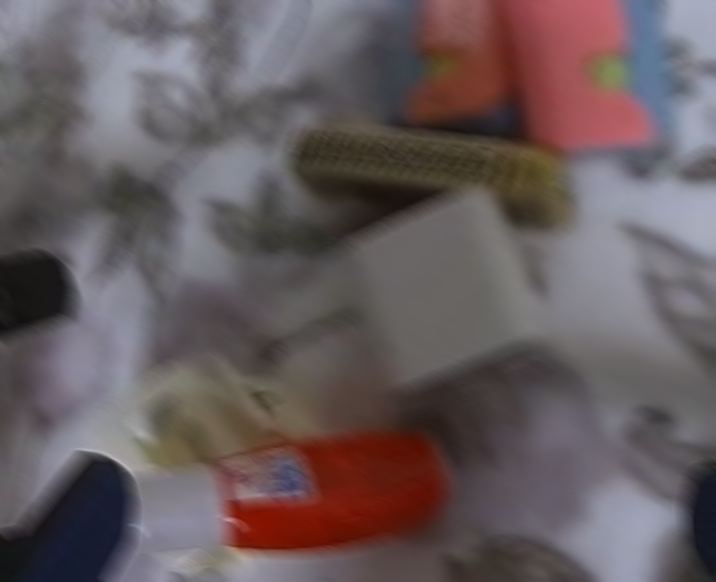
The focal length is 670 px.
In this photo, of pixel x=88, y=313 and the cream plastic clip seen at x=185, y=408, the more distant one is pixel x=88, y=313.
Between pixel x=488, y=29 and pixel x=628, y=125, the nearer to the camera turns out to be pixel x=628, y=125.
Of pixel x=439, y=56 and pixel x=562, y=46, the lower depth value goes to pixel x=562, y=46.
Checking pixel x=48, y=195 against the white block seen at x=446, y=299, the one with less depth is the white block seen at x=446, y=299.
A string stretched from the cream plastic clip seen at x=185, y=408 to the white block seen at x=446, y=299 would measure 7.6 cm.
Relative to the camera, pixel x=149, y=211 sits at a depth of 24.0 cm.
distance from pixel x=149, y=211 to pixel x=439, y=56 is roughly 12.0 cm
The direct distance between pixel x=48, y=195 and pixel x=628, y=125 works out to 23.5 cm.
